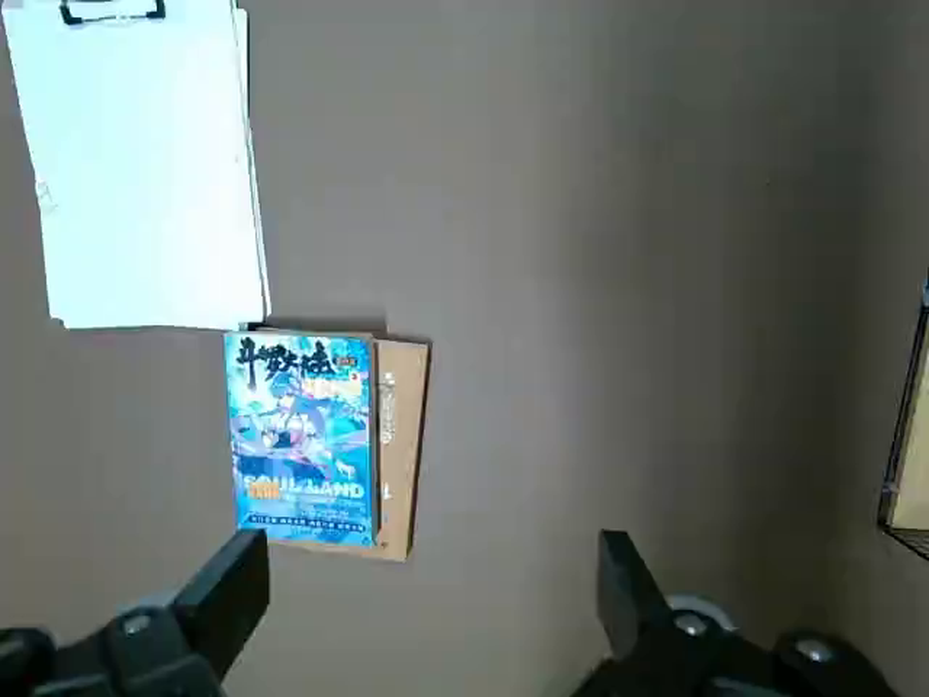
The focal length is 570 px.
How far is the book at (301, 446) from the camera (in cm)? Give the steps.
Real size ≈ 21.1 cm
Endpoints: (299, 335), (304, 541)
Size in the image = √((304 − 299)² + (541 − 335)²) = 206 px
Depth = focal length × real size / size in the image = 570 × 21.1 / 206 = 58.4 cm
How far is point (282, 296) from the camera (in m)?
0.561
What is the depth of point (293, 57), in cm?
51.7
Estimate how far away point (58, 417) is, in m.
0.599
